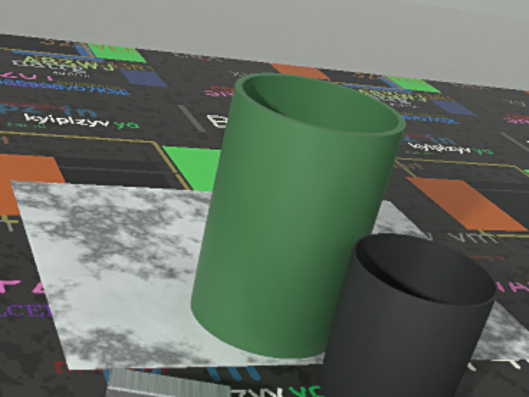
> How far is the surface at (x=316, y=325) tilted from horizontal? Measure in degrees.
approx. 89°
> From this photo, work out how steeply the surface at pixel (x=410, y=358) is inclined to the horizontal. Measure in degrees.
approx. 88°
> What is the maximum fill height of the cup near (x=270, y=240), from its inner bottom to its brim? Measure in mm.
approx. 126 mm
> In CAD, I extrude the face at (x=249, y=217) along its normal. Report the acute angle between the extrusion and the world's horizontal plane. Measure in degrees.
approx. 0°
